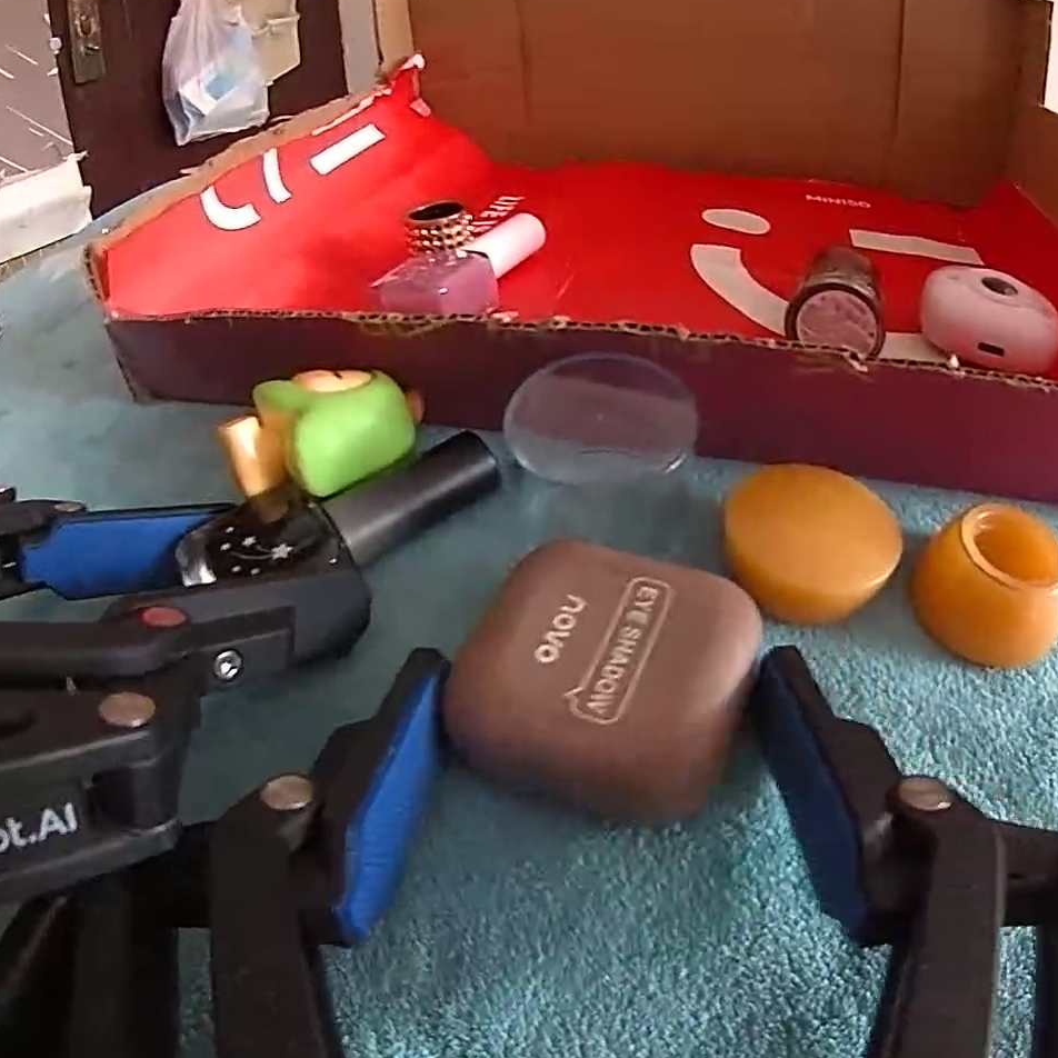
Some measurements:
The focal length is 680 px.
* **the brown eye shadow case at (602, 678) span across:** 1.8 inches
* **depth order the orange cup at (991, 588) vs the pink round compact at (979, 317) - farther:** The pink round compact
